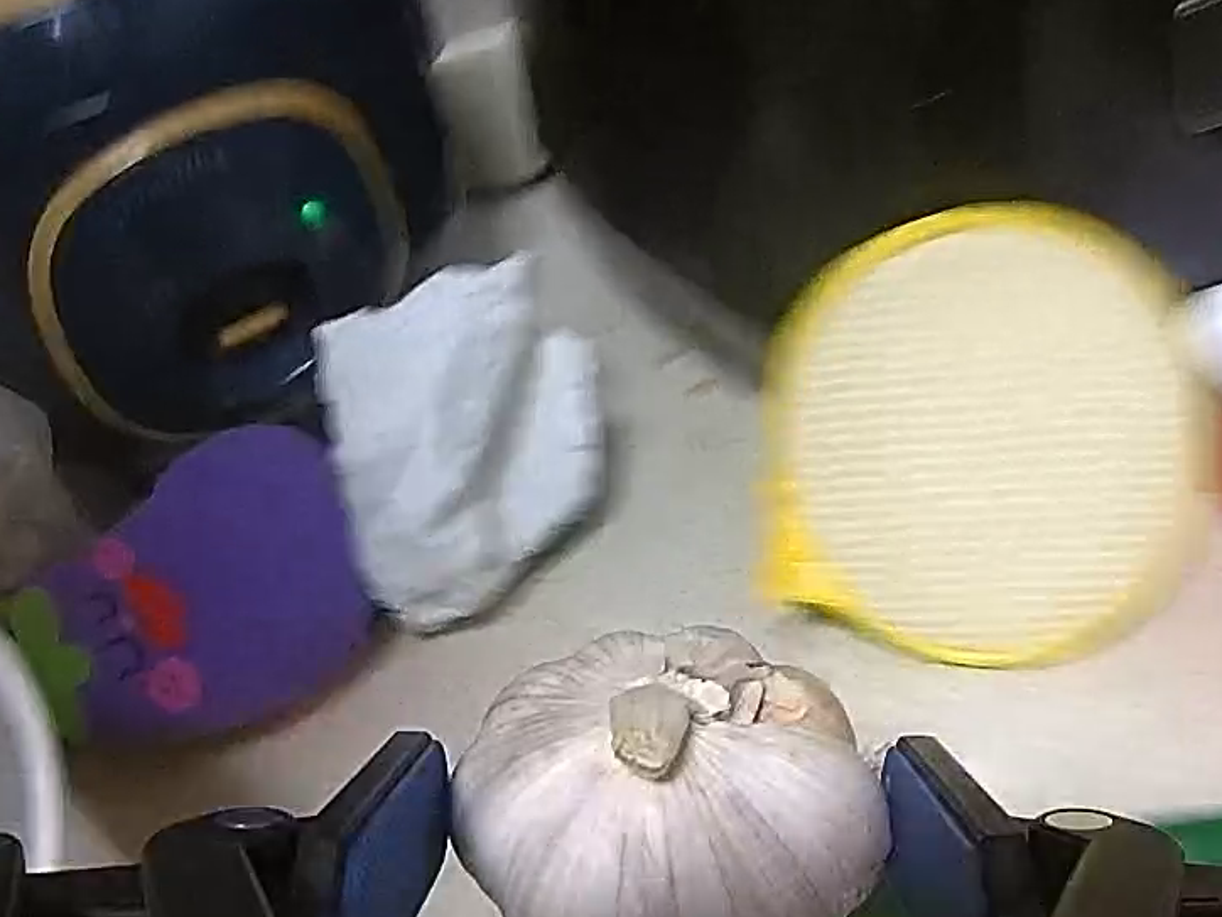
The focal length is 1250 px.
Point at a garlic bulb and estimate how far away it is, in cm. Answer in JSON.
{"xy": [664, 801], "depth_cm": 11.7}
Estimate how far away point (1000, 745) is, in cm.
28.5
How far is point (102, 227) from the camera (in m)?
0.32
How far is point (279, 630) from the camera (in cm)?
30.9
